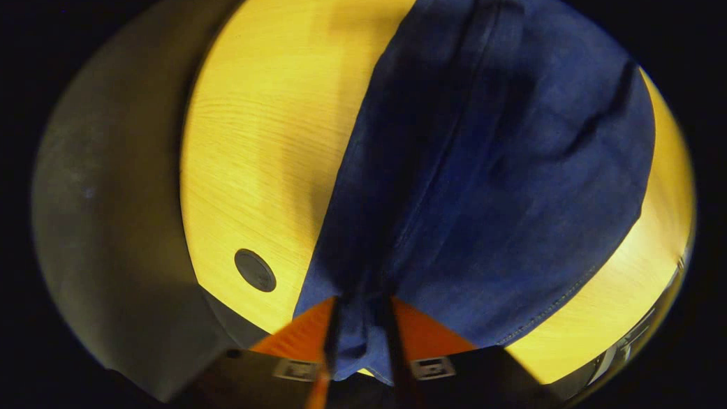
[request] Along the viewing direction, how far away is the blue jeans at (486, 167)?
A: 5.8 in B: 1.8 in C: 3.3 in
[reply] C
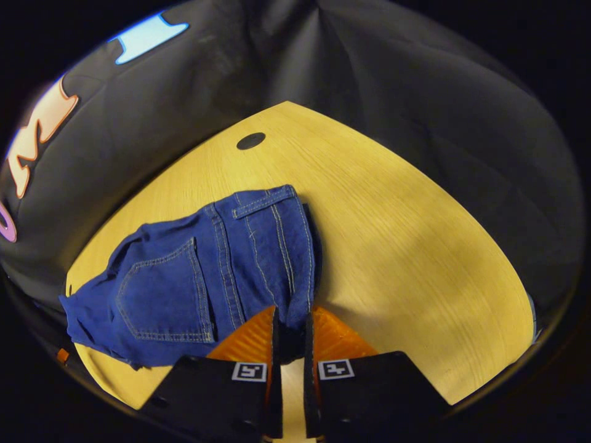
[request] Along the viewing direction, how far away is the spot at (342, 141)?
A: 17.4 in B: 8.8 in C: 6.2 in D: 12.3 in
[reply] B
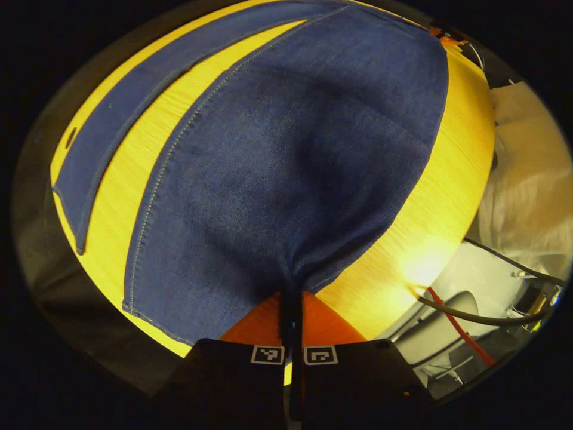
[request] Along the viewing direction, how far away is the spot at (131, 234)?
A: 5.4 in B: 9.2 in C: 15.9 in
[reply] A
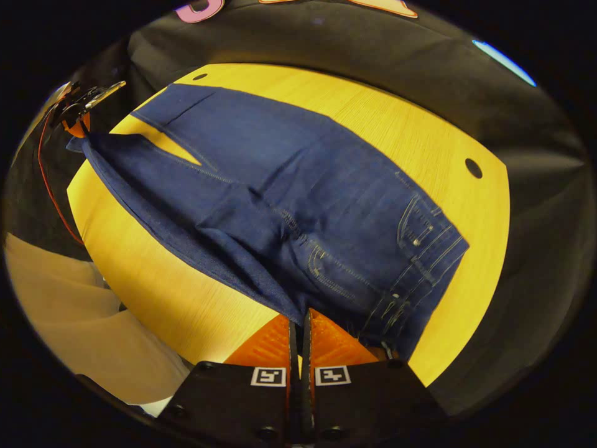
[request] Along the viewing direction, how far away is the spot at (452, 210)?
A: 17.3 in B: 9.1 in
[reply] B
